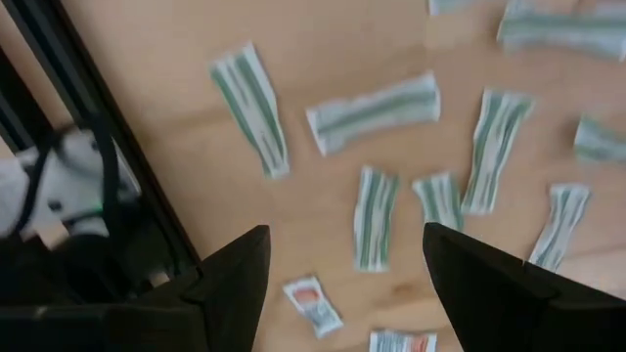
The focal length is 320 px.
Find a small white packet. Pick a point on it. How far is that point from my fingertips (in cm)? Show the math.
Where the fingertips would meet: pixel (345, 234), depth ≈ 11.0 cm
Small white packet: pixel (303, 289), depth ≈ 27.4 cm
Ahead = object depth - fingertip depth = 27.4 - 11.0 = 16.4 cm
Right of the fingertips ≈ -2.0 cm
Down from the fingertips ≈ 7.7 cm
Total distance = √(ahead² + right² + down²) = √(16.4² + (-2.0)² + 7.7²) = 18.2 cm
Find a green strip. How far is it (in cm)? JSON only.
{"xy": [242, 63], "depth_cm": 20.5}
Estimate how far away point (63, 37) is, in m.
0.19
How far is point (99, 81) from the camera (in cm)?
21.0
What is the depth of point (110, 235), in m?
0.19
